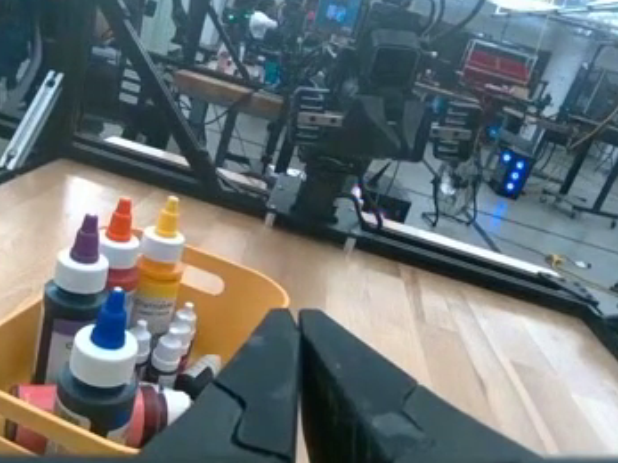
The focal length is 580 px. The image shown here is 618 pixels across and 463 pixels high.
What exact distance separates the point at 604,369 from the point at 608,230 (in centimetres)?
361.7

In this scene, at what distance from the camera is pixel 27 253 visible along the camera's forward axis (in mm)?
473

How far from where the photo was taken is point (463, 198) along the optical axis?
3.692m

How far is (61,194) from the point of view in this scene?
624mm

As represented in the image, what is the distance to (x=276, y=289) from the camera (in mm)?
383

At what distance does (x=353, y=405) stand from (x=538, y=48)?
14.132ft

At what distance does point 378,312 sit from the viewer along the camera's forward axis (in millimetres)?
599

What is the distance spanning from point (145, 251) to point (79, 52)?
487mm

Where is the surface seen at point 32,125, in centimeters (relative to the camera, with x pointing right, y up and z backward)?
(-34.4, 13.3, -67.9)

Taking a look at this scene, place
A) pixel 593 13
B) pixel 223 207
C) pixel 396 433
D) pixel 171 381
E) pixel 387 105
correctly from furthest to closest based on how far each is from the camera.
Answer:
pixel 593 13 > pixel 223 207 > pixel 387 105 > pixel 171 381 > pixel 396 433

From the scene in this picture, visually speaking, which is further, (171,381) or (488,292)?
(488,292)

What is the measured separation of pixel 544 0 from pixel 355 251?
12.197ft

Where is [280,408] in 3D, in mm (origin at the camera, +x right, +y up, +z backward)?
(-4, -21, -67)

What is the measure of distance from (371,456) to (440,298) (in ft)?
2.114

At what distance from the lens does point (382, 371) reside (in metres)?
0.080

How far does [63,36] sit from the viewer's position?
0.706 meters

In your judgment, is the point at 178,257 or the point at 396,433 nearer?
the point at 396,433

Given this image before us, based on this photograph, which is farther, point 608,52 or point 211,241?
point 608,52

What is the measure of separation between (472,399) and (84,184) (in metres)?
0.489

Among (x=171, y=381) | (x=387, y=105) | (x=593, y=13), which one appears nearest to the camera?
(x=171, y=381)

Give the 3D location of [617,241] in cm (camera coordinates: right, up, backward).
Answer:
(185.4, -6.5, -378.8)

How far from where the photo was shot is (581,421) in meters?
0.524

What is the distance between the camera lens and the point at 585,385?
0.594 metres
